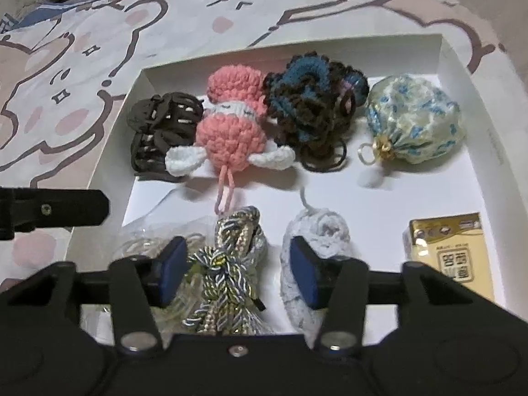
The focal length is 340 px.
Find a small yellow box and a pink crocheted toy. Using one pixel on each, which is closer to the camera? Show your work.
Small yellow box: pixel (451, 245), depth ≈ 18.2 cm
Pink crocheted toy: pixel (230, 136), depth ≈ 25.8 cm
Compare the depths: 18.2 < 25.8
Closer: small yellow box
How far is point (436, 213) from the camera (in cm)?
22.5
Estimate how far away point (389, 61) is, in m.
0.307
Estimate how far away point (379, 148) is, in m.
0.245
